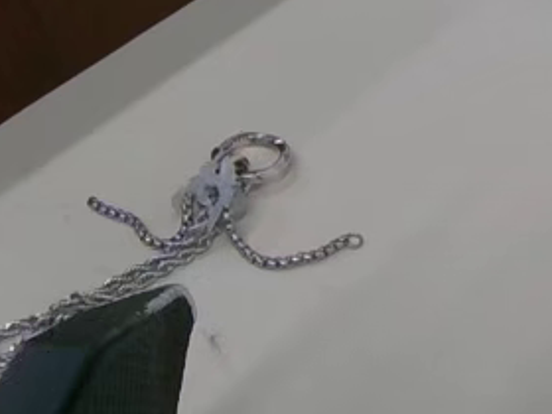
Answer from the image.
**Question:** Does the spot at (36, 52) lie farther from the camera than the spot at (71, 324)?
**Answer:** yes

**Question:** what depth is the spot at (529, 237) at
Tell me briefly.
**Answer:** About 0.177 meters from the camera.

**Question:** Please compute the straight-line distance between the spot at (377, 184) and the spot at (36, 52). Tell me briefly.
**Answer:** Looks like 0.098 meters.

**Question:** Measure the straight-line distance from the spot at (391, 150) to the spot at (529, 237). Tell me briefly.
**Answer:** Just about 0.044 meters.

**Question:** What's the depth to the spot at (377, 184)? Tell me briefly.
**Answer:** Approximately 0.194 meters.

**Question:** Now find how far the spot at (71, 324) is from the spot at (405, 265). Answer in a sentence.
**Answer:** My estimate is 0.105 meters.

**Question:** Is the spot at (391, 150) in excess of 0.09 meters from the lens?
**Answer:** yes

